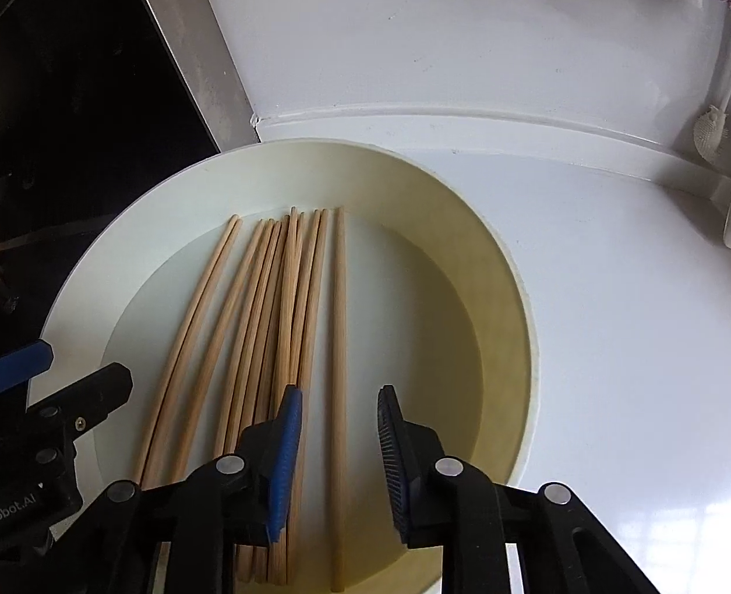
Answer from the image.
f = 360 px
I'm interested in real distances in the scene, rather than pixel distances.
Distance of the spot at pixel (105,438) relative to the spot at pixel (191,31)?
The distance is about 30.1 centimeters.
Distance of the spot at pixel (578,324) from the lens?
About 21.3 centimeters.
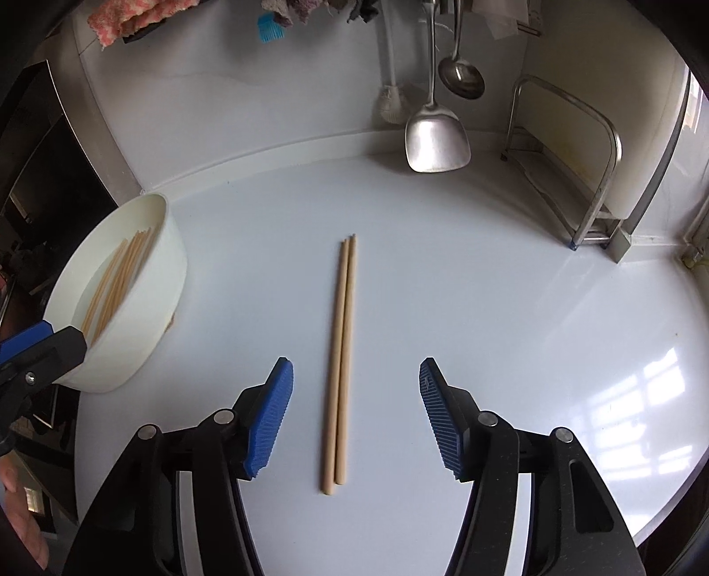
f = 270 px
Distance of the spot at pixel (455,513) relative to the spot at pixel (512,172)?
The distance is about 44.4 centimeters.
Distance of the spot at pixel (308,295) from the lens?
About 25.2 centimeters.
